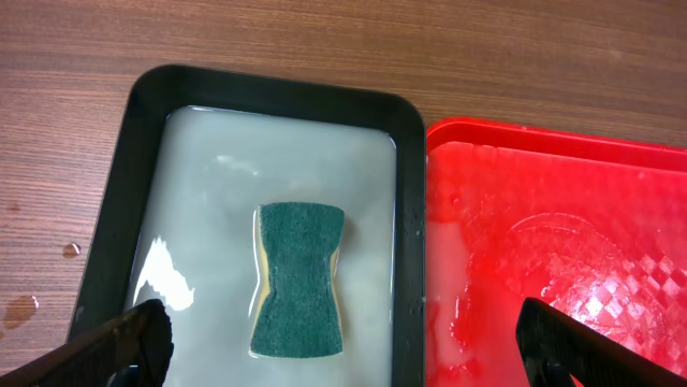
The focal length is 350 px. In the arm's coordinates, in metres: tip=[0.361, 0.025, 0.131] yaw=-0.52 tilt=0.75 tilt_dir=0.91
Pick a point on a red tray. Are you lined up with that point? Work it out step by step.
Red tray: at (556, 205)
Where the gripper would land if lowered vertically: (317, 306)
Offset right in the picture ≈ 0.190 m
Offset up in the picture ≈ 0.075 m
Picture right, in the arm's axes = (cos(yaw), sin(yaw)) = (cos(-0.52), sin(-0.52)) = (0.868, -0.497)
Picture up, in the arm's axes = (-sin(yaw), cos(yaw)) = (0.497, 0.868)
Move = offset right · picture right + offset up · picture up = 0.190 · (0.868, -0.497) + 0.075 · (0.497, 0.868) = (0.202, -0.029) m
New position = tip + move = (0.361, 0.025) + (0.202, -0.029) = (0.563, -0.004) m
Distance to move = √(0.202² + (-0.029)²) = 0.204 m
Lined up (within 0.02 m)? 0.204 ≥ 0.02, so no
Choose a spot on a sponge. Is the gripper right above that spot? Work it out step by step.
Sponge: at (298, 227)
Where the gripper would land if lowered vertically: (317, 306)
Offset right in the picture ≈ -0.013 m
Offset up in the picture ≈ 0.045 m
Picture right, in the arm's axes = (cos(yaw), sin(yaw)) = (cos(-0.52), sin(-0.52)) = (0.868, -0.497)
Picture up, in the arm's axes = (-sin(yaw), cos(yaw)) = (0.497, 0.868)
Move = offset right · picture right + offset up · picture up = -0.013 · (0.868, -0.497) + 0.045 · (0.497, 0.868) = (0.011, 0.046) m
New position = tip + move = (0.361, 0.025) + (0.011, 0.046) = (0.372, 0.071) m
Distance to move = √(0.011² + 0.046²) = 0.047 m
Lined up (within 0.02 m)? 0.047 ≥ 0.02, so no
